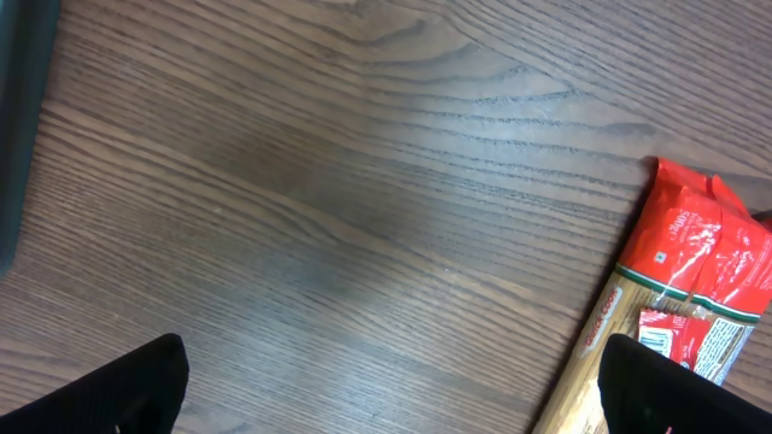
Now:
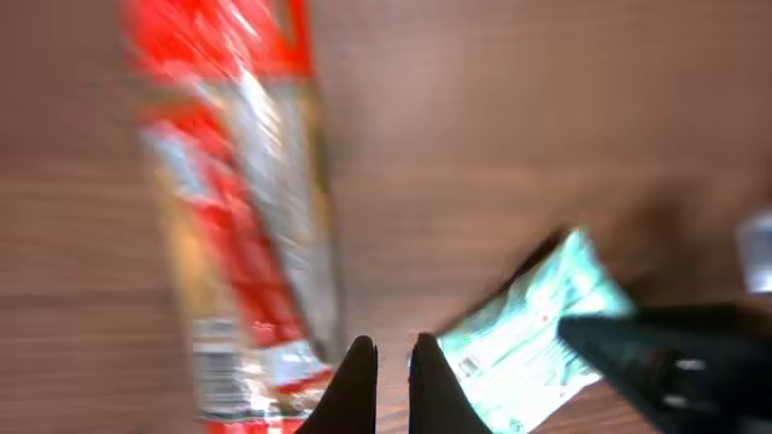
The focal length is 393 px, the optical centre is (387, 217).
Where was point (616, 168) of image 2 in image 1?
out of view
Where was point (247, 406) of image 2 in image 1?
out of view
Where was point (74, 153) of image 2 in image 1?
[528, 282]
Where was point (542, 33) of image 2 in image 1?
out of view
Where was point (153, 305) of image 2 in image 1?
[507, 406]
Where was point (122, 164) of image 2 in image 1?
[555, 303]
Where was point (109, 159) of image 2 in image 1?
[548, 296]
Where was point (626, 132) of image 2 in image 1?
out of view
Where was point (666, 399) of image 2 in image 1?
out of view
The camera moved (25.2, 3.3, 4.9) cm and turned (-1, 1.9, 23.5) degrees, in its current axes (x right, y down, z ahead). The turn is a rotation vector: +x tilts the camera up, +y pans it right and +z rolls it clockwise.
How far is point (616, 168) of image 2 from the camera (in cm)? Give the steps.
Same point in image 1: out of view, so can't triangulate
Estimated depth ≈ 23.9 cm
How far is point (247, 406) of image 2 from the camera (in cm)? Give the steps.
Same point in image 1: out of view, so can't triangulate
Estimated depth ≈ 21.1 cm
